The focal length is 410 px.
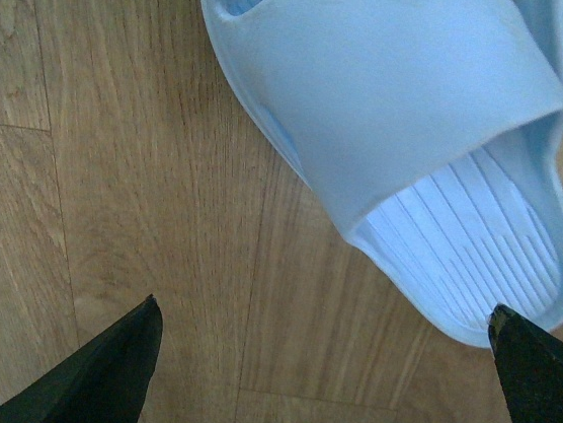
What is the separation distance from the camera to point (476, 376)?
0.25 metres

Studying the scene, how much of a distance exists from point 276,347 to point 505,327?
0.18 metres

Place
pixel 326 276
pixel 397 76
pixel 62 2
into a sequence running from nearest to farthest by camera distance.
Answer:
pixel 397 76, pixel 62 2, pixel 326 276

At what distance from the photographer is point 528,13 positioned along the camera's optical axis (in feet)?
0.48

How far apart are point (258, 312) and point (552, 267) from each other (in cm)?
15.5

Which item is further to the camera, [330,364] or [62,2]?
[330,364]

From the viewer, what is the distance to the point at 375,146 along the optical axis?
0.401ft

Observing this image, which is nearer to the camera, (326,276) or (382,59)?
(382,59)

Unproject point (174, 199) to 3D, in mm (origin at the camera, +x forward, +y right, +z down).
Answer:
(207, -55, -6)

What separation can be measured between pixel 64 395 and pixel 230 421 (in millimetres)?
252

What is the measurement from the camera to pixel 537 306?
0.20 m

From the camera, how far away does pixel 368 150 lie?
124mm

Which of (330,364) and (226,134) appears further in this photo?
(330,364)

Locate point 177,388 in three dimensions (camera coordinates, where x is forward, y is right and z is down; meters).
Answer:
(0.273, -0.072, 0.122)

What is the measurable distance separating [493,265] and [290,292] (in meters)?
0.11

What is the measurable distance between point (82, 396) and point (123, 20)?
0.16m

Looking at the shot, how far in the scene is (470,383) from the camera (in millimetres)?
255

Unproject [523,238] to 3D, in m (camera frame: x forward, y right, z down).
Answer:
(0.184, 0.112, 0.013)

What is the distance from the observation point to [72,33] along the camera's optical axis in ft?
0.58

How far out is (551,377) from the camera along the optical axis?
75mm

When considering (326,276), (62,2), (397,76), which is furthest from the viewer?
(326,276)

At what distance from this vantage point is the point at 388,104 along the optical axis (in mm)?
118

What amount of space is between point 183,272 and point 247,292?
0.125 feet
